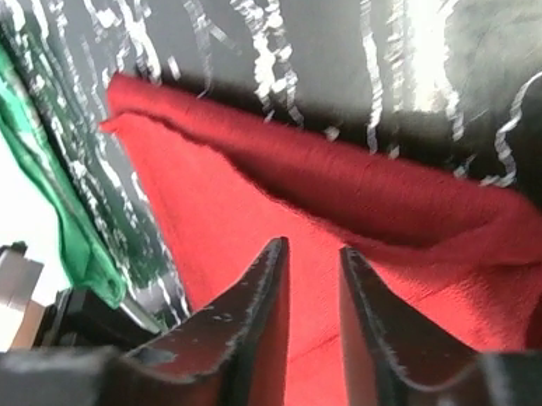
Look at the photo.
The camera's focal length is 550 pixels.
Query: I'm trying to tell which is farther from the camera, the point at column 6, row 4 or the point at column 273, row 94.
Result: point at column 6, row 4
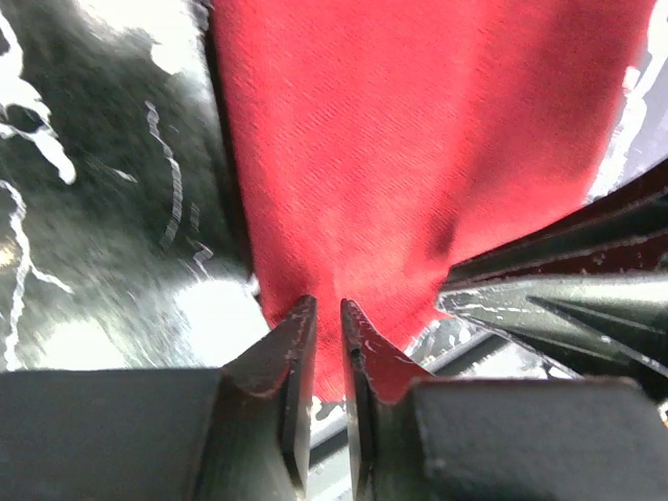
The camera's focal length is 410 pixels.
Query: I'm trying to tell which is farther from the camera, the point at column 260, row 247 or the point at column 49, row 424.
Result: point at column 260, row 247
